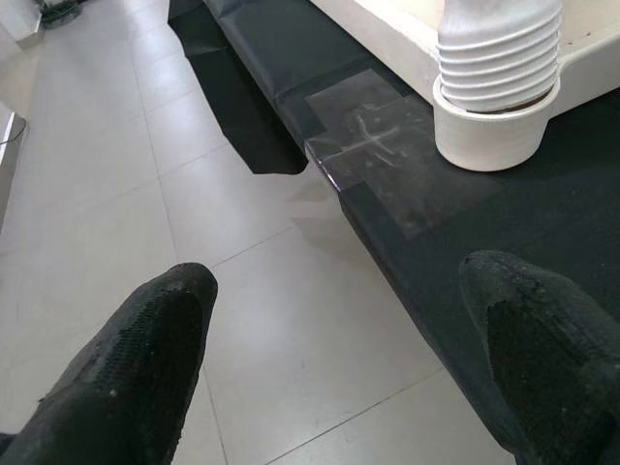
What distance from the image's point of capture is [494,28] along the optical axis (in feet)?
0.553

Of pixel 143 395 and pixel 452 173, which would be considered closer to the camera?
pixel 143 395

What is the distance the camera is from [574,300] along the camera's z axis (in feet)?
0.230

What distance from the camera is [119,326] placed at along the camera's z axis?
0.071 metres

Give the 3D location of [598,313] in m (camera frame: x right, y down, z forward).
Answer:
(0.048, 0.013, 0.067)

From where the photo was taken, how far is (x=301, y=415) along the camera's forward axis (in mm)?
839

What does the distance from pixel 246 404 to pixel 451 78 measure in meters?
0.839

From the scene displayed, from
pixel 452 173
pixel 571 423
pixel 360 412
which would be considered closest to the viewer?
pixel 571 423

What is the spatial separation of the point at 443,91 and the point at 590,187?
92mm

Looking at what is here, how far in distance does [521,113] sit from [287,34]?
300 mm

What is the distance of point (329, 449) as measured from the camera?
2.612ft

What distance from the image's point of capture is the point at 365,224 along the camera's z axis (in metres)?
0.228

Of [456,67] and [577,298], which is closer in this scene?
[577,298]

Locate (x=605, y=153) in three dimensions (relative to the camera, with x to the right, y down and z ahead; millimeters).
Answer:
(160, -47, 218)

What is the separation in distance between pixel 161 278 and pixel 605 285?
7.36 inches

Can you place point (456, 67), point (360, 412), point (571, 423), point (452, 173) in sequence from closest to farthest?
point (571, 423) < point (456, 67) < point (452, 173) < point (360, 412)

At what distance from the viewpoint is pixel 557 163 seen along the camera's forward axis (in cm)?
22.2

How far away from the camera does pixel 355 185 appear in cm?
25.1

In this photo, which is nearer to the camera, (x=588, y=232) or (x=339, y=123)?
(x=588, y=232)

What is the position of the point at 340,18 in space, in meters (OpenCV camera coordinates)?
(0.023, -0.200, 0.357)

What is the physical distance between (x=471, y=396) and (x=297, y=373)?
764mm

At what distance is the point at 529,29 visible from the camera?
0.162 metres

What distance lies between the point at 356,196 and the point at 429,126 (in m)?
0.076
